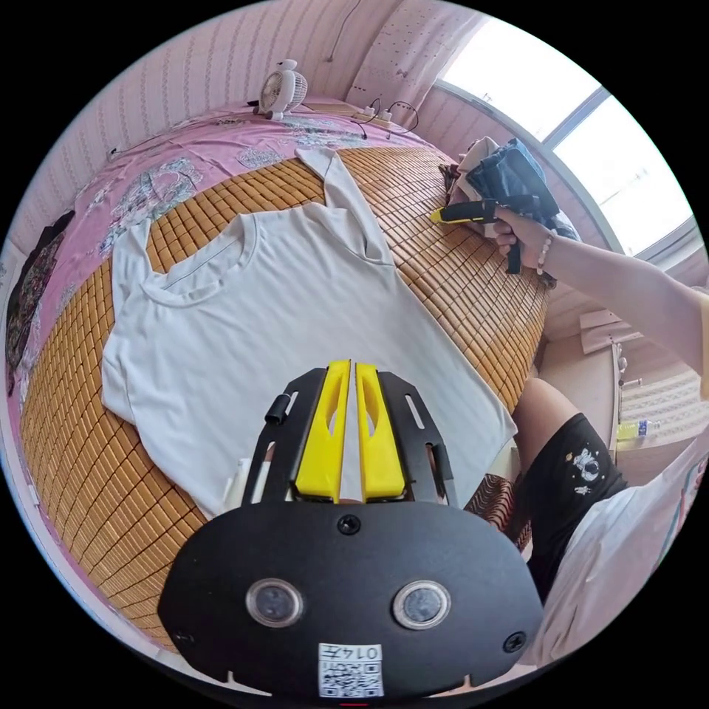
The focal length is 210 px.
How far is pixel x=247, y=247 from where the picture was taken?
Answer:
31.0 centimeters
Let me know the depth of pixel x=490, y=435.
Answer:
34.8 centimeters
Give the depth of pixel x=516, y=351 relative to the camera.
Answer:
44.6 centimeters
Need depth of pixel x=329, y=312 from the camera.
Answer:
31.4 centimeters
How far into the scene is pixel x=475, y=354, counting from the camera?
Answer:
39.5 centimeters
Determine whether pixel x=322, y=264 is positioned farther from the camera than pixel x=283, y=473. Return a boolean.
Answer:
true
